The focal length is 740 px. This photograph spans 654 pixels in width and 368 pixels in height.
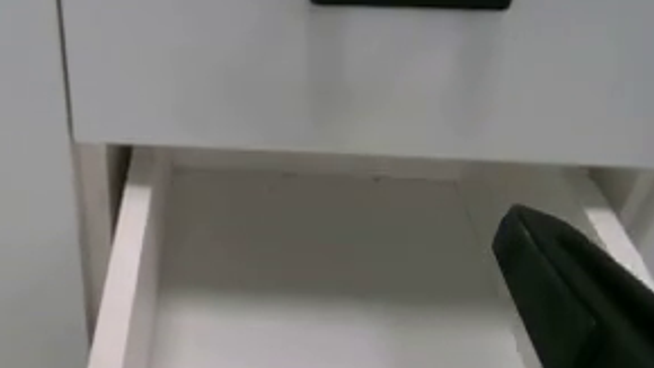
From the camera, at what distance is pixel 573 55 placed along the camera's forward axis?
17.67 inches

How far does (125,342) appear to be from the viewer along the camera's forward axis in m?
0.366

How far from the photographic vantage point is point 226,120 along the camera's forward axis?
44.2cm

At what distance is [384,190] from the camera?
71.2 cm

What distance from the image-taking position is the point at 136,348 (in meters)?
0.423

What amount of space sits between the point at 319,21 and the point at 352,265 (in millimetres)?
267

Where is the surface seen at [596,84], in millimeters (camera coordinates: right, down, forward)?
(146, -53, 461)

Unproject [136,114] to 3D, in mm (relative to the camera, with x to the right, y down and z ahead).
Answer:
(-112, -42, 431)

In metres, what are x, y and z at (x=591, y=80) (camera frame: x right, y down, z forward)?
(0.143, -0.055, 0.460)

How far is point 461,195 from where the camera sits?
2.370 ft

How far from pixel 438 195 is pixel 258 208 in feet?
0.558

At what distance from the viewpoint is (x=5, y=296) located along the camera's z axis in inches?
19.42

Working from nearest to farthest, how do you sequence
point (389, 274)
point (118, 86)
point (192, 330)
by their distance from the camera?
point (118, 86)
point (192, 330)
point (389, 274)

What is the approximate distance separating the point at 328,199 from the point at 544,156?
0.806ft

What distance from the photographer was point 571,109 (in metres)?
0.468

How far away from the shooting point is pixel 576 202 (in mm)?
531

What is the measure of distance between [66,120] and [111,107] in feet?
0.095

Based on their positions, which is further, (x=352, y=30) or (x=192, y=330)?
(x=192, y=330)

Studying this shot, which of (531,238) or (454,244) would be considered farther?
(454,244)

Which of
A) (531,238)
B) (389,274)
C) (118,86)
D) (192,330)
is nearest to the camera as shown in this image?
(531,238)

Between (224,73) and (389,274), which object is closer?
(224,73)

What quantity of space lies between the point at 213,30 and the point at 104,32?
5.9 centimetres

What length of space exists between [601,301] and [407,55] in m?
0.334
